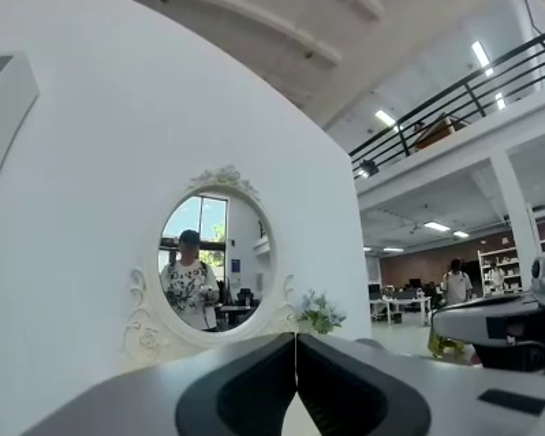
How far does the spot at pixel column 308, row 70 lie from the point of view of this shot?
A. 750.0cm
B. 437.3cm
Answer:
B
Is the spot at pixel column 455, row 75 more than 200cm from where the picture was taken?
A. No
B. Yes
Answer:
B
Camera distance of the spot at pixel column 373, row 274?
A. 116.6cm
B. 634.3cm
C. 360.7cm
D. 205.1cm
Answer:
B
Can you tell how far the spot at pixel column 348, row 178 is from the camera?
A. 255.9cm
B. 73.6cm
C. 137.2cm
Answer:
C
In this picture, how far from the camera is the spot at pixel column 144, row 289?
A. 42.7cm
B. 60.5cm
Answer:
B
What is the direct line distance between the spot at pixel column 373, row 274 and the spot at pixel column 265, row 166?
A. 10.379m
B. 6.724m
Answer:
B
